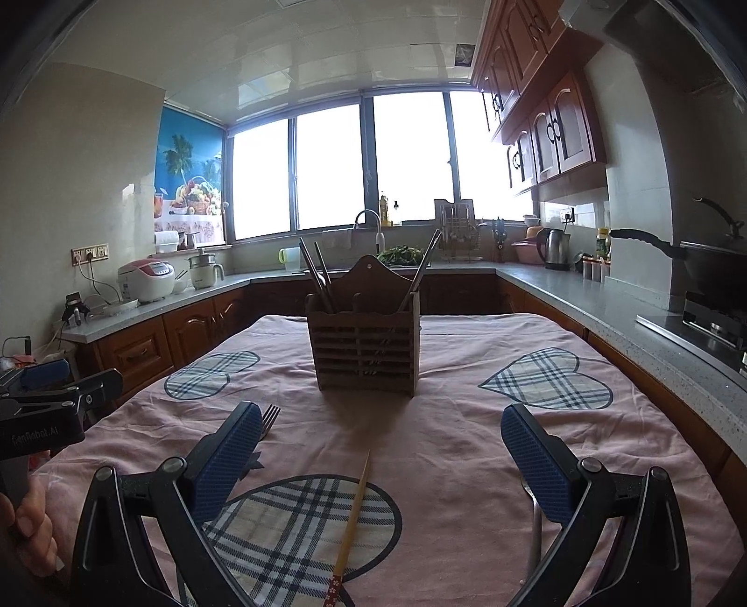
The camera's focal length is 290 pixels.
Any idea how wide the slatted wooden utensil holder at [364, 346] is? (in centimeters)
14.7 cm
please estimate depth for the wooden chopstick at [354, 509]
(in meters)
0.196 m
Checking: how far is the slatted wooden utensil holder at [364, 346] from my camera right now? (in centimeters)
37.3 cm
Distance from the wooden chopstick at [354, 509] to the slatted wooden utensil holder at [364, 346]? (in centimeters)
21.4 cm
